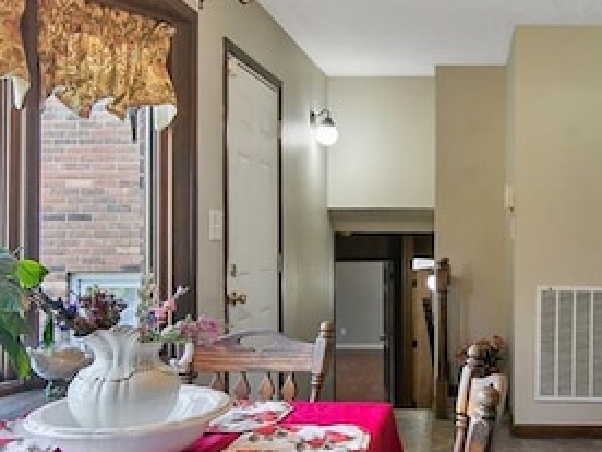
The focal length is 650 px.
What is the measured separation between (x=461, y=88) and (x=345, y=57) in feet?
2.89

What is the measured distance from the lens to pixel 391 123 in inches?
209

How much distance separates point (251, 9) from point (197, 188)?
1.20 meters

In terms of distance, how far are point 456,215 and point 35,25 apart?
10.4ft

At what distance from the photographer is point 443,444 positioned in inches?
145

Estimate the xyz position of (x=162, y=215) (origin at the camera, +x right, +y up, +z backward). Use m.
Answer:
(-0.53, 0.05, -2.83)

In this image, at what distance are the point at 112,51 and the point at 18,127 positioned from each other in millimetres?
410

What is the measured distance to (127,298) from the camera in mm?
1534

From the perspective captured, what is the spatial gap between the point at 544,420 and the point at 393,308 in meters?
3.06

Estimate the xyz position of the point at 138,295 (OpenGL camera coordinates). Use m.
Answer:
(-0.32, -0.15, -1.48)

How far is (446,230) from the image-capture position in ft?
15.4

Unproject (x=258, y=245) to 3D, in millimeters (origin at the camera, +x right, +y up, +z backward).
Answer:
(-203, -107, -3758)

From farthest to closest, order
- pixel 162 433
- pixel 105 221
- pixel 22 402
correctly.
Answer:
pixel 105 221 → pixel 22 402 → pixel 162 433

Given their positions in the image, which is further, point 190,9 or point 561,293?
point 561,293

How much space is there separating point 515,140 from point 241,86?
5.27ft

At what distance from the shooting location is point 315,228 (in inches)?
202

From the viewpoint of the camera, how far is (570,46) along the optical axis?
140 inches

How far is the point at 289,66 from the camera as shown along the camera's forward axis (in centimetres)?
422

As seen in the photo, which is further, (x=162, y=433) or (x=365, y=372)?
(x=365, y=372)

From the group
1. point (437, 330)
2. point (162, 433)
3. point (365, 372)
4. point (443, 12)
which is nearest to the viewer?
point (162, 433)

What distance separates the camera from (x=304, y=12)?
3.73 meters

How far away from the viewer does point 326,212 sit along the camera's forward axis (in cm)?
546

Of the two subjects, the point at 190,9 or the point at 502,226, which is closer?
the point at 190,9
